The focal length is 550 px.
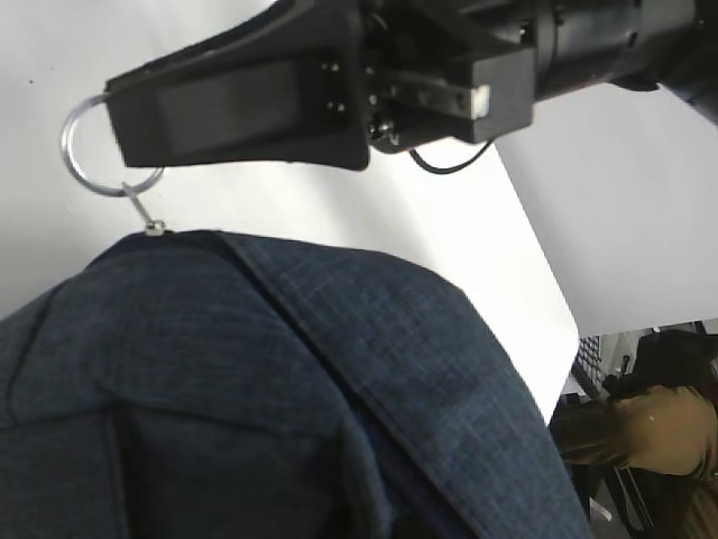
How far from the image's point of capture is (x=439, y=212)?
55.8 cm

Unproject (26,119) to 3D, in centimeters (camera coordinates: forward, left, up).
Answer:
(28.3, 16.9, 6.7)

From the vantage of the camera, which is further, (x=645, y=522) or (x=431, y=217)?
(x=645, y=522)

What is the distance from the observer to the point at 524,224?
27.79 inches

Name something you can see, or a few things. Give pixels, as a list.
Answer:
- bag [281, 394]

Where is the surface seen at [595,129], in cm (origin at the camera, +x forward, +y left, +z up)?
(62.9, -26.8, 13.7)

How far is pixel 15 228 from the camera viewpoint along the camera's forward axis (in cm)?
26.5

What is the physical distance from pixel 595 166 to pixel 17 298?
0.597 m

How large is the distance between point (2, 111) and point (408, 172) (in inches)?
13.56

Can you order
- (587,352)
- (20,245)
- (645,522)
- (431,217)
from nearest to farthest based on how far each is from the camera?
(20,245)
(431,217)
(587,352)
(645,522)

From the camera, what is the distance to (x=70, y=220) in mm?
285

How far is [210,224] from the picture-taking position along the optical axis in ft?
1.145

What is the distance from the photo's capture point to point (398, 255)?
0.488 m

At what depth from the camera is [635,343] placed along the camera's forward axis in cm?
178.9

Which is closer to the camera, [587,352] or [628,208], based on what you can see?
[628,208]

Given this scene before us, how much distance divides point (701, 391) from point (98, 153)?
1511mm

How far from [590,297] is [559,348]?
10.3 cm

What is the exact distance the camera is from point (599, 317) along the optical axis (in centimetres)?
74.2
